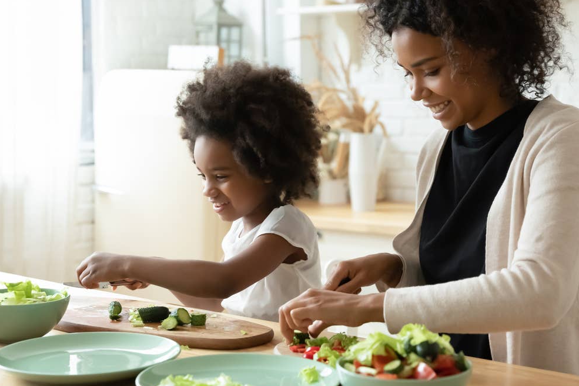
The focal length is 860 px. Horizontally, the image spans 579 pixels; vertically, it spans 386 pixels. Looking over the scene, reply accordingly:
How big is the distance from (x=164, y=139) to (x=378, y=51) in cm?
167

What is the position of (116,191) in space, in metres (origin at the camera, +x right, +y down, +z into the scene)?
(-0.72, -0.01, 3.59)

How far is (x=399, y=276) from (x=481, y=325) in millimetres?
495

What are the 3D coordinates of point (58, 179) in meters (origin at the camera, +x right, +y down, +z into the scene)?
(-0.95, -0.05, 3.55)

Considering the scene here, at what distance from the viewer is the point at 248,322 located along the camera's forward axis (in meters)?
1.56

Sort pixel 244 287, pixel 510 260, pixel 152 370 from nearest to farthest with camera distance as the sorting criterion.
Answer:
pixel 152 370 → pixel 510 260 → pixel 244 287

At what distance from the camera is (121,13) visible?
381cm

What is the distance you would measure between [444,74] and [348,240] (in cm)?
173

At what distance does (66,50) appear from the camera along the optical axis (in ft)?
11.5

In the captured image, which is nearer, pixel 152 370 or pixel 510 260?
pixel 152 370

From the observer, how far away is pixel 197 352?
1398 mm

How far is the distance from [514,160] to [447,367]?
23.6 inches

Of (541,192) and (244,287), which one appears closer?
(541,192)

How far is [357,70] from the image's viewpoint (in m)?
3.78

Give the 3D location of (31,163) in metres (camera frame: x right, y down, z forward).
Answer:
(-1.03, -0.12, 3.44)

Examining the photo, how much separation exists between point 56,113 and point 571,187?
2.56 m

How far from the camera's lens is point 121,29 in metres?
3.81

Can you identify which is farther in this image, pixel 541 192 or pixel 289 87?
pixel 289 87

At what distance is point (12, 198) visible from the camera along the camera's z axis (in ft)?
11.1

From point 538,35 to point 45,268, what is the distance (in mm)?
2522

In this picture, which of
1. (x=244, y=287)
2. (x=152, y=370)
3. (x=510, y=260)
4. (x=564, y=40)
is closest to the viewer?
(x=152, y=370)

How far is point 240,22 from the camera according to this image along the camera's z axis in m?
3.97

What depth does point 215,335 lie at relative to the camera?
1454 millimetres
